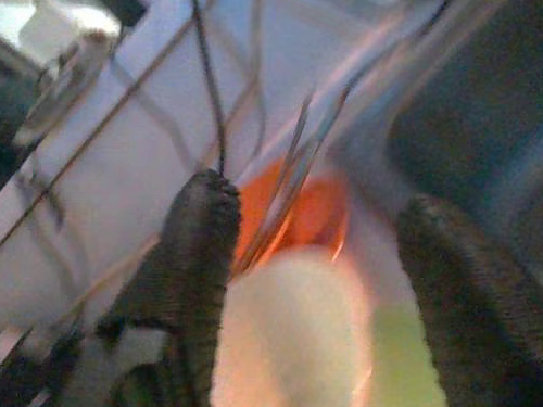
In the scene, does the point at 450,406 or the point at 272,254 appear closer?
the point at 450,406

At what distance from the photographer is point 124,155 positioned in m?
0.529

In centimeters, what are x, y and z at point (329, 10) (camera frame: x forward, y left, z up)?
(49.6, -6.7, 22.1)

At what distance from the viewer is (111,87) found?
0.489 metres

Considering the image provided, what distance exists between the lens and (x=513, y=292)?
6.7cm

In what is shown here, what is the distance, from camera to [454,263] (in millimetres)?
77

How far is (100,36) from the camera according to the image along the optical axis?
470mm

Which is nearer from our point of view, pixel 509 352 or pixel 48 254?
pixel 509 352

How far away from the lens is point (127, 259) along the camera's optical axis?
581 millimetres

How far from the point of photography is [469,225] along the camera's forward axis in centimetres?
8.5

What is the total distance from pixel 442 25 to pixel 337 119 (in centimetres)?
16.0

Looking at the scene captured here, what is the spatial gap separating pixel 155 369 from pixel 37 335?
1.998 feet

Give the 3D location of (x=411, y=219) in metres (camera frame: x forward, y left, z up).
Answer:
(0.096, -0.031, -0.004)

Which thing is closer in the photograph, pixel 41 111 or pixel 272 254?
pixel 272 254

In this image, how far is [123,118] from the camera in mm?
512

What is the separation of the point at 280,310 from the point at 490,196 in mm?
327

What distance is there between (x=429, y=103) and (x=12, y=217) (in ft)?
1.631
